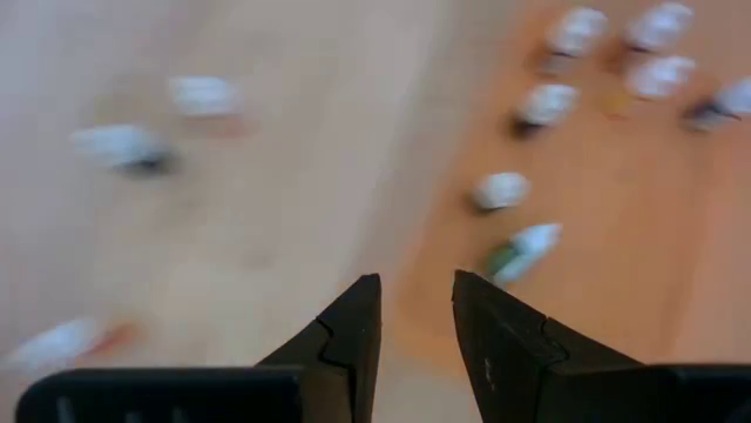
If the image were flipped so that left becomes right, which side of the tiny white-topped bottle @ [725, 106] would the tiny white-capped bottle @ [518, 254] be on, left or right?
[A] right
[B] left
[A] right

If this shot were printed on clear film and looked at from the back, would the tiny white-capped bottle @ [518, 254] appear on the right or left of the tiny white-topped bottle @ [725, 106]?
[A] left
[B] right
[B] right

